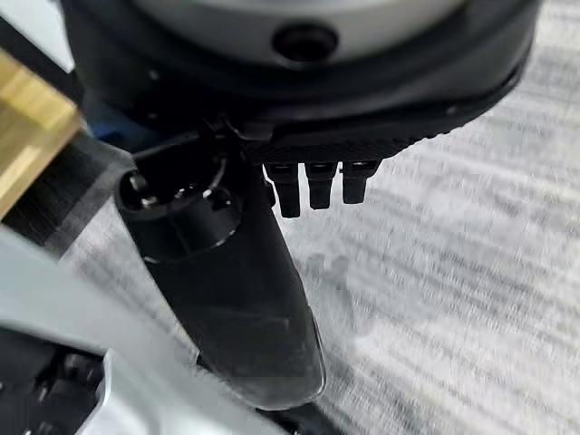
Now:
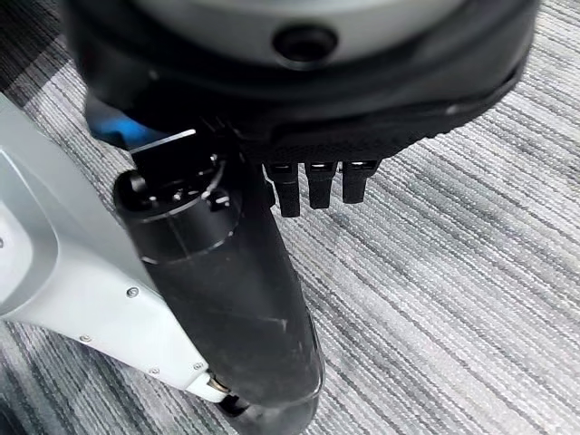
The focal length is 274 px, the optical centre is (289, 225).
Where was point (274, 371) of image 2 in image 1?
on the gripper
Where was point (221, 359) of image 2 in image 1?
on the gripper
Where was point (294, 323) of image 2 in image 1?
on the gripper
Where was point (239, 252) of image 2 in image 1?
on the gripper
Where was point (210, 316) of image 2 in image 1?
on the gripper
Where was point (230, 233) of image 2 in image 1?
on the gripper
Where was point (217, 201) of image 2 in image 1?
on the gripper
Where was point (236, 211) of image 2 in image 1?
on the gripper
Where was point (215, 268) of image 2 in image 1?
on the gripper
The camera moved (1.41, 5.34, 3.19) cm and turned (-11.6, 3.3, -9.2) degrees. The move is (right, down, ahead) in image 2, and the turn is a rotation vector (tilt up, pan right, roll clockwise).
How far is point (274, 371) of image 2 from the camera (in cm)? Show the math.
Same point in image 1: it moves with the camera, so can't triangulate
Estimated depth ≈ 9.2 cm
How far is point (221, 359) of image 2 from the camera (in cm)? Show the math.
Same point in image 1: it moves with the camera, so can't triangulate
Estimated depth ≈ 8.5 cm
